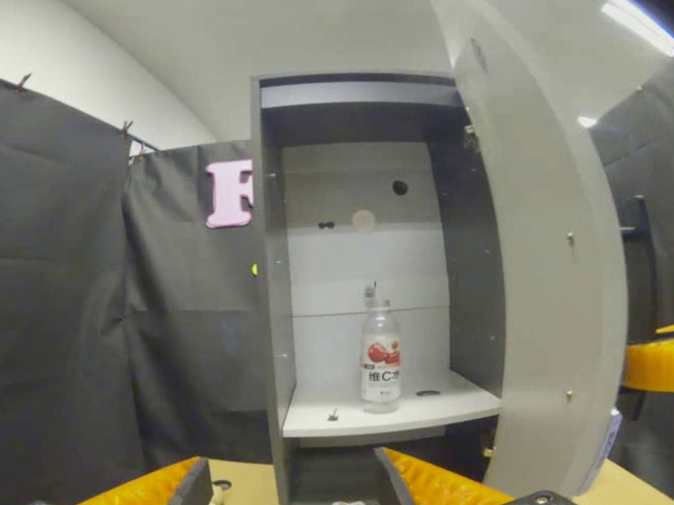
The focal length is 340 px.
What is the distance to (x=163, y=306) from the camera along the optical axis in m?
1.017

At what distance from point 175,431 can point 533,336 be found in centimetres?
116.6

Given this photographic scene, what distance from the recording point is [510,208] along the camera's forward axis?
460mm

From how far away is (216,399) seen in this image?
963mm

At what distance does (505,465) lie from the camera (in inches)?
15.05

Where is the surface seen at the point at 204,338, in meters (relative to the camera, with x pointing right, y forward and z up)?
(-0.438, 1.005, -0.327)

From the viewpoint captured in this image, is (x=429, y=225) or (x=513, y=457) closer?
(x=513, y=457)

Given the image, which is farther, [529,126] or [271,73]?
[271,73]

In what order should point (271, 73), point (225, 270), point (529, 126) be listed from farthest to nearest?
point (225, 270)
point (271, 73)
point (529, 126)

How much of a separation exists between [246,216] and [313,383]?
726 mm

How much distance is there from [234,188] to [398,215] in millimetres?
697

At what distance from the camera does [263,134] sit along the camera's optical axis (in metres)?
0.508

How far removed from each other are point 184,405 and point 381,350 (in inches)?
33.75

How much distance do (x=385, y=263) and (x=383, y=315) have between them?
255mm

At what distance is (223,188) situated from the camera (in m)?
1.186

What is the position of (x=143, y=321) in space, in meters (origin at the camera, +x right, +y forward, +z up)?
(-0.677, 0.998, -0.269)

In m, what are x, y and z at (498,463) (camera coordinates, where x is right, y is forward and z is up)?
(0.299, 0.405, -0.385)

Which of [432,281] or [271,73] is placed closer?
[271,73]

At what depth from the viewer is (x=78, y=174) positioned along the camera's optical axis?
87.0 cm

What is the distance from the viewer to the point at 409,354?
0.749m

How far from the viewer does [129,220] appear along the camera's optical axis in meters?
1.079

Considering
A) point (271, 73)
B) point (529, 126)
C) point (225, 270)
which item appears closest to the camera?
point (529, 126)

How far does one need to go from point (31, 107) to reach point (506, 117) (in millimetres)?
1295
